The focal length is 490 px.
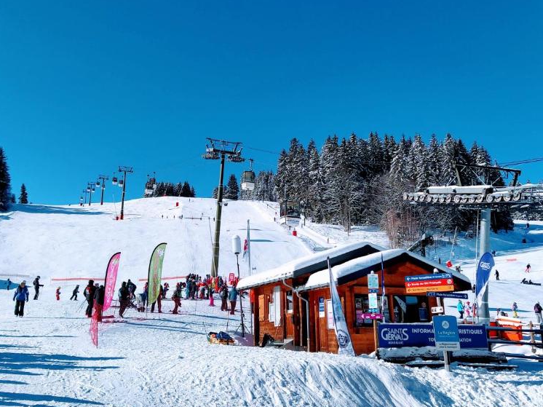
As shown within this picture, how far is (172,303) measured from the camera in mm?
26709

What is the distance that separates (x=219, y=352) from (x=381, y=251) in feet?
22.4

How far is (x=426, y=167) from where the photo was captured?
2455 inches

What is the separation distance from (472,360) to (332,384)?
5914mm

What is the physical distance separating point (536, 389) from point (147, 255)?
122 feet

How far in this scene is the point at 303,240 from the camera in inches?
2106

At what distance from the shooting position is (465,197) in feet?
110

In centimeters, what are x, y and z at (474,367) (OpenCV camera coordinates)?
(521, 419, 1277)

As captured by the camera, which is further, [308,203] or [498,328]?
[308,203]

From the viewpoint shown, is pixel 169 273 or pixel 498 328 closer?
pixel 498 328

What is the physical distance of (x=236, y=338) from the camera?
17.6 metres

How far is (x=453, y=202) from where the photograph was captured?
3371 cm

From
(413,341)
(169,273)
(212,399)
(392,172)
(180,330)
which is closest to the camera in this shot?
(212,399)

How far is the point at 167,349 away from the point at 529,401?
8015mm

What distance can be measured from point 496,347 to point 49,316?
17.9m

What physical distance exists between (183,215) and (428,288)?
61019 millimetres

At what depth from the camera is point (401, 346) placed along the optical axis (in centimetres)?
1255

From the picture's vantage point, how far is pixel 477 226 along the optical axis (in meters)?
53.2

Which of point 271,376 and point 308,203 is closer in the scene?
point 271,376

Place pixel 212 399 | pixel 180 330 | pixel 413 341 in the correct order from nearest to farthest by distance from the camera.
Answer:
pixel 212 399 → pixel 413 341 → pixel 180 330

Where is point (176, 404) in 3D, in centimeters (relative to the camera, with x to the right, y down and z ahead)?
(-146, 308, 757)

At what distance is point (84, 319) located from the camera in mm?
19158

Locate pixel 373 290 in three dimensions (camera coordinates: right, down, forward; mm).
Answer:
(2980, 2523, 14444)
